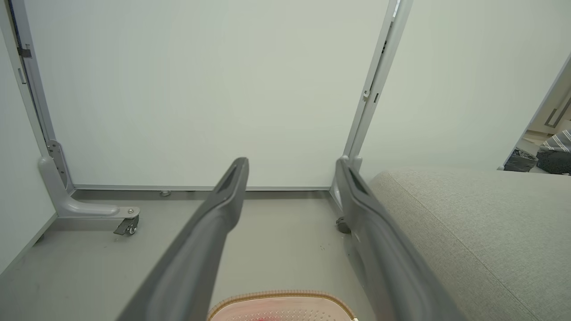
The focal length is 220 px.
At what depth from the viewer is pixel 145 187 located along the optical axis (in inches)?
29.49

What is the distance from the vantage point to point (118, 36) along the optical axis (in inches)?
21.15

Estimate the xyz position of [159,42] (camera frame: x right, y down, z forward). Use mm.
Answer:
(-334, -294, 566)

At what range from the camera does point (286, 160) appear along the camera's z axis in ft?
2.718

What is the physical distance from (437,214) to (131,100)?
32.65 inches

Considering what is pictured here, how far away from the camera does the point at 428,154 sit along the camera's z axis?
0.980 metres

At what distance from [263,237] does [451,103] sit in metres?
0.906

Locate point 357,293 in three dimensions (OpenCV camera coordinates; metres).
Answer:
(0.205, 0.399, 0.618)

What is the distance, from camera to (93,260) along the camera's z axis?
0.568 metres

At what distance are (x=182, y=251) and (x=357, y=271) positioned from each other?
0.748m

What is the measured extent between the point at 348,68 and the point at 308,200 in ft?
1.805

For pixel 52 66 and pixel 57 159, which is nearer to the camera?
pixel 52 66

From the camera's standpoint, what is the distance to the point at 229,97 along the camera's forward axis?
0.676 m

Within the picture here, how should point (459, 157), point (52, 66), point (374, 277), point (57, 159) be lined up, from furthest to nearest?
point (459, 157) > point (57, 159) > point (52, 66) > point (374, 277)

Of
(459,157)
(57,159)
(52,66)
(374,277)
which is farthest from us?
(459,157)

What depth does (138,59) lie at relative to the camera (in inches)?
22.54

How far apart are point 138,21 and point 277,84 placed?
397 mm

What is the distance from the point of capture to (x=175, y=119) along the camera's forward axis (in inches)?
26.24

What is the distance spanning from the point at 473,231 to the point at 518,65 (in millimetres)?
928

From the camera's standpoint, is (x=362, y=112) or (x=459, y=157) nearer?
(x=362, y=112)

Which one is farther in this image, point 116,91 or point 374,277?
point 116,91

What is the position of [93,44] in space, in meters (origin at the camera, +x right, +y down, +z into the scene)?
(-0.487, -0.279, 0.531)

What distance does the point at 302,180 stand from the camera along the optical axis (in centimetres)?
89.1
